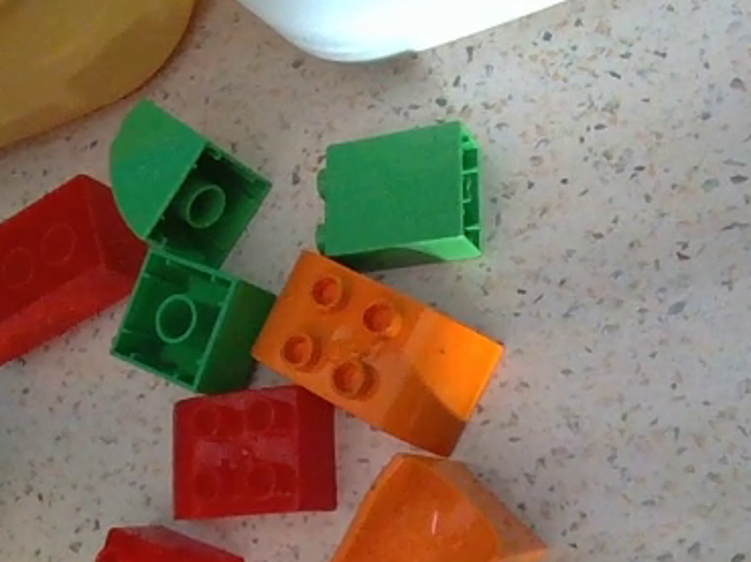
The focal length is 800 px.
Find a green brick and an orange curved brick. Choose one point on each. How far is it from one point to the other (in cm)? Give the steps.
Green brick: pixel (400, 193), depth ≈ 20.1 cm
Orange curved brick: pixel (364, 345), depth ≈ 19.3 cm
Offset across the image ≈ 4.0 cm
Depth offset = 20.1 - 19.3 = 0.8 cm
Straight-line distance = √(offset across the image² + depth offset²) = √(4.0² + 0.8²) = 4.1 cm
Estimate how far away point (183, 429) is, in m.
0.208
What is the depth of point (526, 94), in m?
0.211
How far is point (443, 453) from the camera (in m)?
0.200
